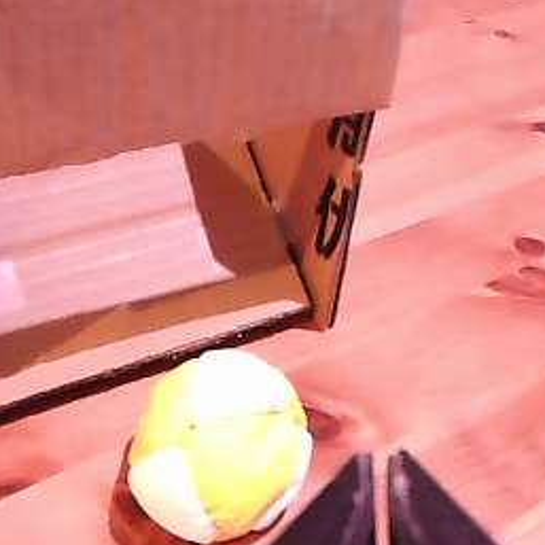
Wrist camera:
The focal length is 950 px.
1. To end up at the tower, should the footbag be nudged left or right?
Left
2. Is the footbag too wide to be grasped by fingers that can open only to 30 mm? (Y/N)
Y
3. can you tell me if the tower is down or up from the footbag in the picture?
Up
